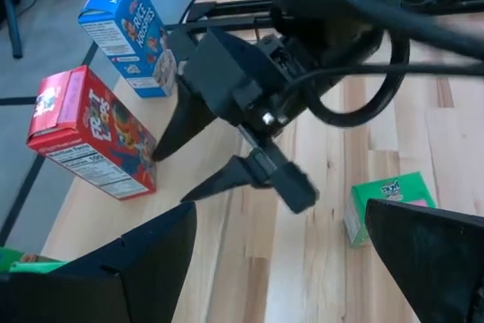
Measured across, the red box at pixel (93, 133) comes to 8.1 centimetres.
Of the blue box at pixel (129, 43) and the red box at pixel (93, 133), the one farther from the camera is the blue box.
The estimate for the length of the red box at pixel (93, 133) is 12.4 centimetres.
